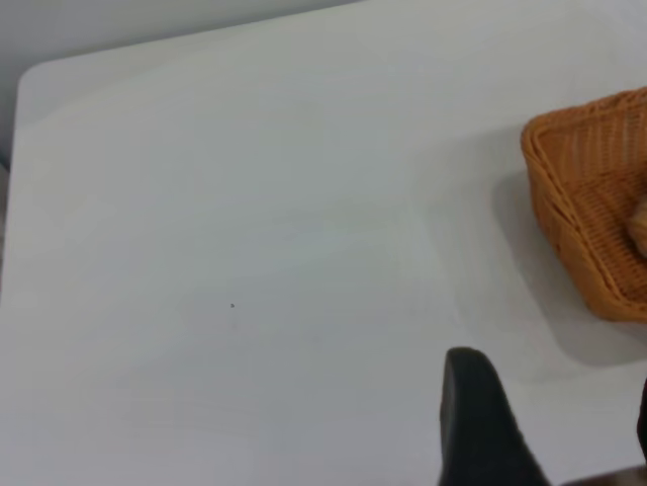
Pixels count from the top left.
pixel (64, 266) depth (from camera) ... 23 in.
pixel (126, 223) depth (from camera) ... 24 in.
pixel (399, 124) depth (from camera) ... 25 in.
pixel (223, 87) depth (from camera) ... 27 in.
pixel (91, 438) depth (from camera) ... 20 in.
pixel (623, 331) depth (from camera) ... 21 in.
